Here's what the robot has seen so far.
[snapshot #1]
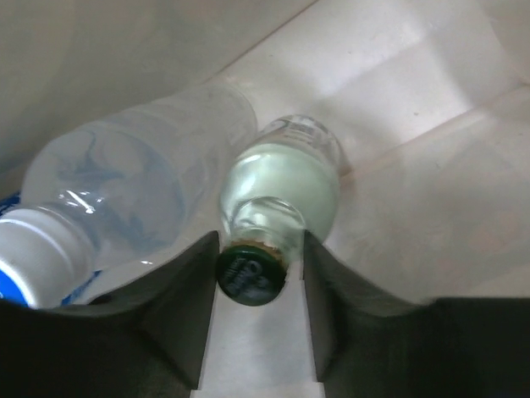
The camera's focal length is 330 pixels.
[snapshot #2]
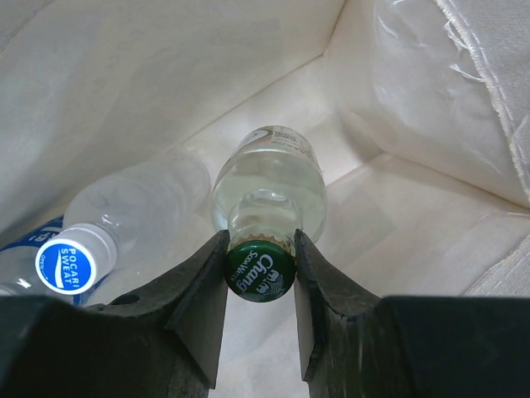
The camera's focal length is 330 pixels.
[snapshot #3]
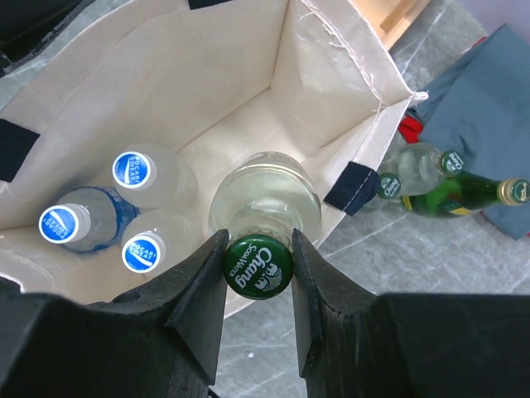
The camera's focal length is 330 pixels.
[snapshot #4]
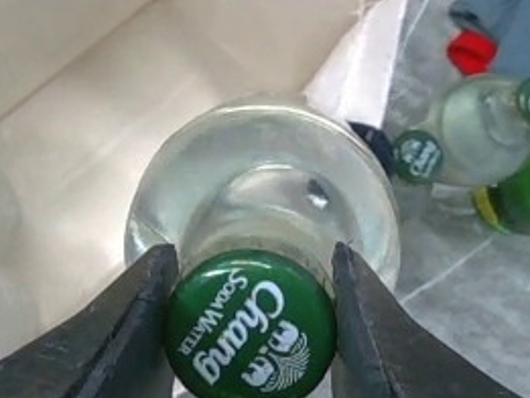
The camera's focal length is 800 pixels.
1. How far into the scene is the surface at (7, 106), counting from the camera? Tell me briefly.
50.9cm from the camera.
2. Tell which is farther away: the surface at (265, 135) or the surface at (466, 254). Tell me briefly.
Probably the surface at (466, 254).
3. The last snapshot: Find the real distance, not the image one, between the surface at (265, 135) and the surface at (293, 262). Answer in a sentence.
That's roughly 5.1cm.
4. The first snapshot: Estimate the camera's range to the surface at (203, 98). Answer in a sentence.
It's roughly 21.0cm from the lens.
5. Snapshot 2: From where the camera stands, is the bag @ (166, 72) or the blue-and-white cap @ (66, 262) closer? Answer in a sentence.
The blue-and-white cap is the nearer one.
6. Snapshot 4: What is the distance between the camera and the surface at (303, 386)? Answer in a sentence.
The surface at (303, 386) sits about 8.4cm away.
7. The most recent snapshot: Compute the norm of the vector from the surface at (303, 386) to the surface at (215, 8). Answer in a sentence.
It's about 39.0cm.
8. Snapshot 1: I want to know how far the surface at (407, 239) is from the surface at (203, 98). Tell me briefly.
Just about 14.8cm.
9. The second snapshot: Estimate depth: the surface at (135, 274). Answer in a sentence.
I'd say 23.0cm.
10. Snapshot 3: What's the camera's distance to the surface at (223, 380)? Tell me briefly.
About 7.3cm from the camera.
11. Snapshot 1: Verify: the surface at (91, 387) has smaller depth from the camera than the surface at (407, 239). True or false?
true
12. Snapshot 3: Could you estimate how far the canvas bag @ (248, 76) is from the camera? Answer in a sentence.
I'd estimate 40.0cm.
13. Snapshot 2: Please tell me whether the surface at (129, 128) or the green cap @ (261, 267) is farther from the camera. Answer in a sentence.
The more distant is the surface at (129, 128).
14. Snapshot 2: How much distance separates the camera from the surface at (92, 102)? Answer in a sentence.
It's about 17.3cm away.
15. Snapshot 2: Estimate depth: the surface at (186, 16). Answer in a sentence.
The depth is 15.1cm.
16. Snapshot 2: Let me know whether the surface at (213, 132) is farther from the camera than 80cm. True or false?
false
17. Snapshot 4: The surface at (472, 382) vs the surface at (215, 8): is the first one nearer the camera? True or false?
true
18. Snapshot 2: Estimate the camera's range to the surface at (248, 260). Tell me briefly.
10.5cm, roughly.
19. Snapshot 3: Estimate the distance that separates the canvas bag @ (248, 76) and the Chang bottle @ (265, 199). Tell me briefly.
Somewhere around 28.3cm.
